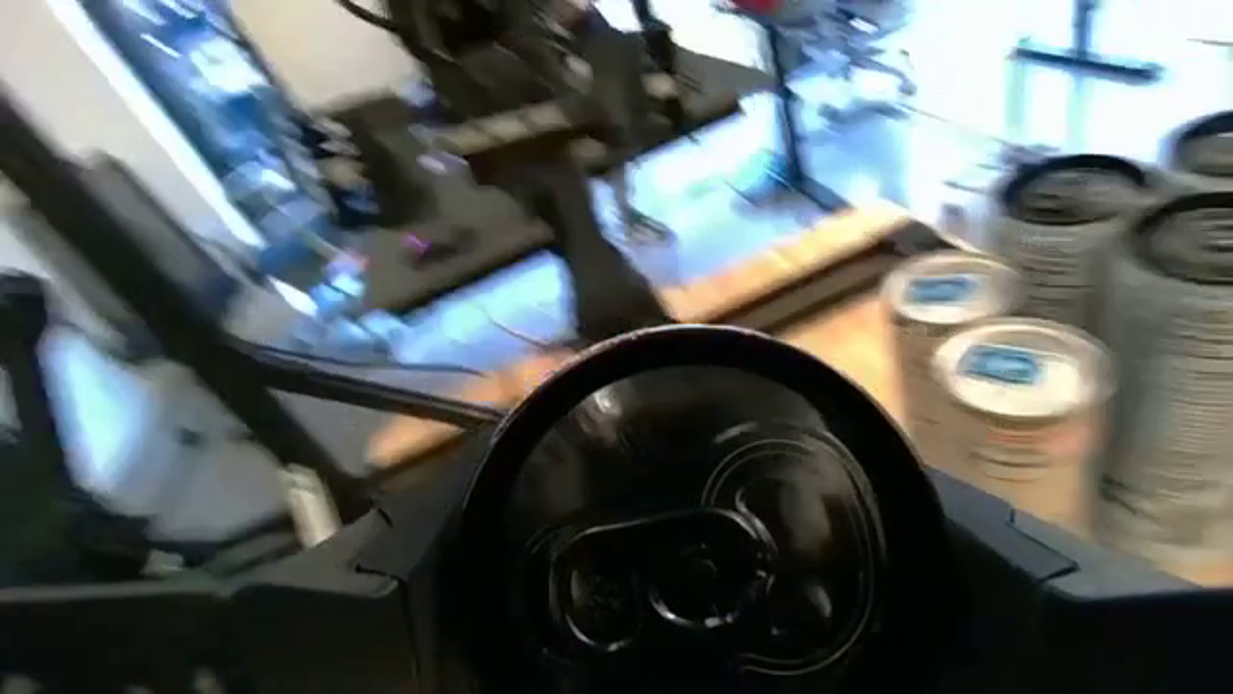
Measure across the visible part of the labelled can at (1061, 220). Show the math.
Actual size ≈ 6.5 cm
Edge pixels: (1025, 294), (1094, 154)
Size in pixels = √((1094 - 1025)² + (294 - 154)²) = 156 px
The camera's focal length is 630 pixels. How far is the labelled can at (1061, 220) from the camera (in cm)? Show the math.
Distance = focal length × actual size / size in pixels = 630 × 6.5 / 156 = 26.2 cm
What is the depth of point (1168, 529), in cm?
25.7
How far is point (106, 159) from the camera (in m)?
2.572
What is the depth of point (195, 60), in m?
2.874
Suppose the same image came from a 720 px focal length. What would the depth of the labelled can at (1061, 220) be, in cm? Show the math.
Distance = focal length × actual size / size in pixels = 720 × 6.5 / 156 = 30.0 cm
